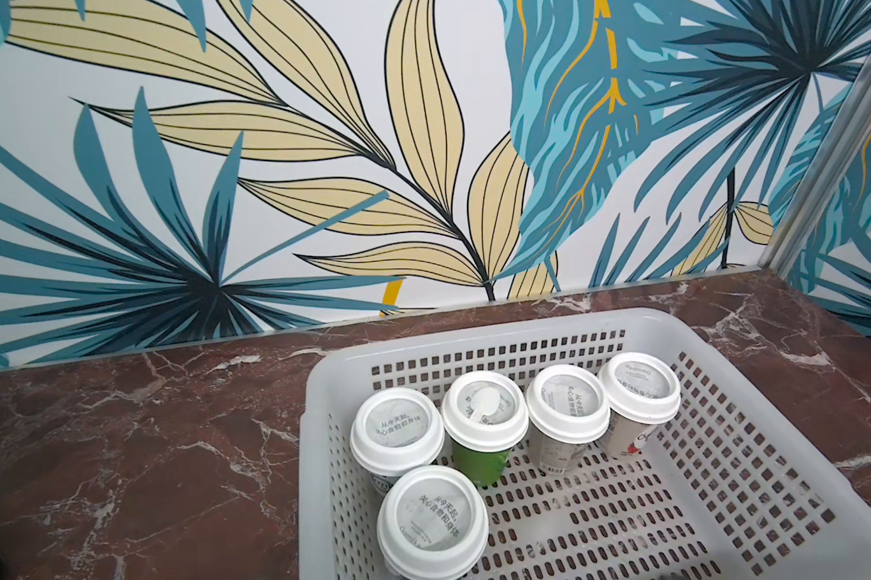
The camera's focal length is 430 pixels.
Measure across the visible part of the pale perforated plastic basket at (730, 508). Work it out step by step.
Actual size ≈ 35.5 cm
Opposite edges: (300, 561), (851, 488)
Apparent size = √((851 − 300)² + (561 − 488)²) = 556 px
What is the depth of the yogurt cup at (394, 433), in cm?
31.6
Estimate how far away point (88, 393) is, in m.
0.44
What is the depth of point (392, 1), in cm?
40.2
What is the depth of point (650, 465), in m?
0.41
